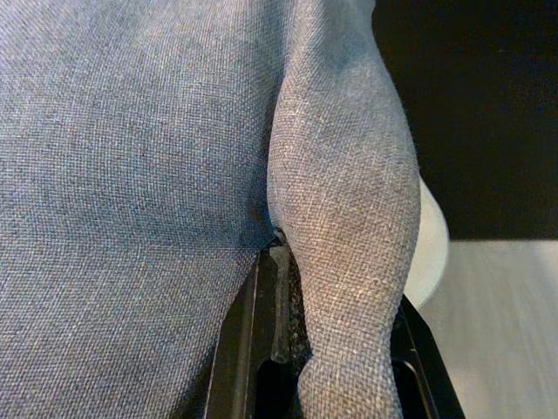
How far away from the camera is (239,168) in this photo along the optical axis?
99mm

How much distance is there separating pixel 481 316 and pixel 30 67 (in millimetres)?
813

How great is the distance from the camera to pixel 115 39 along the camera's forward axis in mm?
108

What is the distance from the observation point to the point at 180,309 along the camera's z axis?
87mm

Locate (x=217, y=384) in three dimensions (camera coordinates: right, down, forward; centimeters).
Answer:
(-1.1, 3.2, 6.3)

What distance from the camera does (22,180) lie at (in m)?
0.088

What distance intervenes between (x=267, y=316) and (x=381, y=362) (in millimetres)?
23

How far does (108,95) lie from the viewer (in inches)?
3.82

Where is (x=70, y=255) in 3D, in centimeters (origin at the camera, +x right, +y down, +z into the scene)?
(-5.1, 1.3, 8.7)

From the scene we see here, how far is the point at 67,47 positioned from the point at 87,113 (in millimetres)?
27

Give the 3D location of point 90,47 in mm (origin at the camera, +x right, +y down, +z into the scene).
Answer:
(-56, -46, 105)

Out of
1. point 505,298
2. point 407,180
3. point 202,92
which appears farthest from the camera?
point 505,298

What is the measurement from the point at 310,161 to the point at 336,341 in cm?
4.3

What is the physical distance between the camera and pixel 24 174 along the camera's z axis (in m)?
0.088

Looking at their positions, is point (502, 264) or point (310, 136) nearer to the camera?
point (310, 136)

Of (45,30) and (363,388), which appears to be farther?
(45,30)

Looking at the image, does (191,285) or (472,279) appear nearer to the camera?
(191,285)

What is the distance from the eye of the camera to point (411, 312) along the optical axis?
72mm

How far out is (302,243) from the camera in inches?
3.11

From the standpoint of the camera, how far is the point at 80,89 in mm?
97

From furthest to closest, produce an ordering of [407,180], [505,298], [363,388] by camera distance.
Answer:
[505,298] → [407,180] → [363,388]

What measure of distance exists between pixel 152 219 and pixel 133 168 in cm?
1.4
